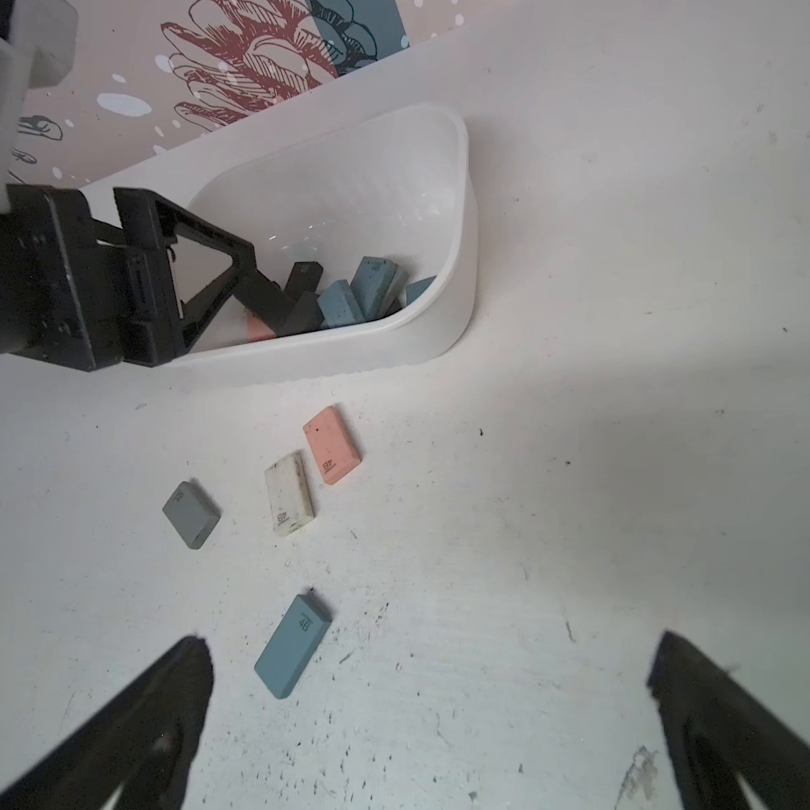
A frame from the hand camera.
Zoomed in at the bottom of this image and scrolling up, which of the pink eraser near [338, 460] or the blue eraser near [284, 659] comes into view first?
The blue eraser
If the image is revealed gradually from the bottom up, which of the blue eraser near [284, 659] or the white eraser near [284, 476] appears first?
The blue eraser
